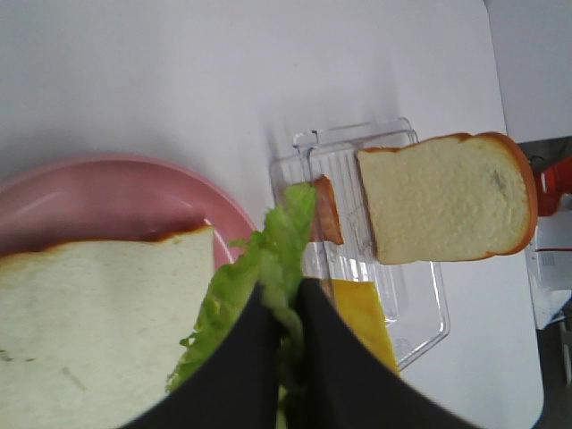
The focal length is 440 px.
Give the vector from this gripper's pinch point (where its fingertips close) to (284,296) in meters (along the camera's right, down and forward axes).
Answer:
(0.000, -0.008, -0.017)

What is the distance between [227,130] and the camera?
0.320 m

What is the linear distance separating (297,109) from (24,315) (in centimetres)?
24.1

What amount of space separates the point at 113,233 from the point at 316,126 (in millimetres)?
192

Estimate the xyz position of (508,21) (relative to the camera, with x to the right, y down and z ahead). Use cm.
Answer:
(28.8, -22.4, 57.3)

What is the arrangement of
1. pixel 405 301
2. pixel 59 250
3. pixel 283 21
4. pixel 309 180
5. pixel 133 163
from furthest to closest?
pixel 405 301, pixel 283 21, pixel 309 180, pixel 133 163, pixel 59 250

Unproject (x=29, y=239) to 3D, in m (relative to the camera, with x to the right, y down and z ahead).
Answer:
(-0.131, 0.023, 0.229)

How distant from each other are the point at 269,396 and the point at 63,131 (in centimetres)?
22.8

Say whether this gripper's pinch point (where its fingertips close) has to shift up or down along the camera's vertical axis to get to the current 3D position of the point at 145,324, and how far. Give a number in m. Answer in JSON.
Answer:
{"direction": "down", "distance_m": 0.039}

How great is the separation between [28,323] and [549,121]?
599 mm

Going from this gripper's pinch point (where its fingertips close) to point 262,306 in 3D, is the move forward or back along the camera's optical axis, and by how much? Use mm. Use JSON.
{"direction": "back", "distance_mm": 21}

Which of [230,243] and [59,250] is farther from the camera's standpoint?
[230,243]

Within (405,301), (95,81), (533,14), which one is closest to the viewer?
(95,81)

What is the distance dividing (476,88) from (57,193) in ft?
1.644

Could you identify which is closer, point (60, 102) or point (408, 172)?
point (60, 102)

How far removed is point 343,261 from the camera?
15.15 inches

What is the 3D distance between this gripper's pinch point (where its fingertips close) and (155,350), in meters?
0.150

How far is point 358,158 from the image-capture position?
0.398 meters

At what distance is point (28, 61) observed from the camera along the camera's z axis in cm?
24.4

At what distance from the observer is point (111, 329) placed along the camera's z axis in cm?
23.0

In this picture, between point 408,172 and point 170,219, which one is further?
point 408,172

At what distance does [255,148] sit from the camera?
1.096 ft

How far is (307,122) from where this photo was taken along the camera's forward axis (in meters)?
0.370

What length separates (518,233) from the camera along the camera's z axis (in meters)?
0.321

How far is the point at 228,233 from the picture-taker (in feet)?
0.959

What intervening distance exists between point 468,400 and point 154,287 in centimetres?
41.9

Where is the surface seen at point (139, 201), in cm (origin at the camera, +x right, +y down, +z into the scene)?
(-8.7, 0.4, 26.6)
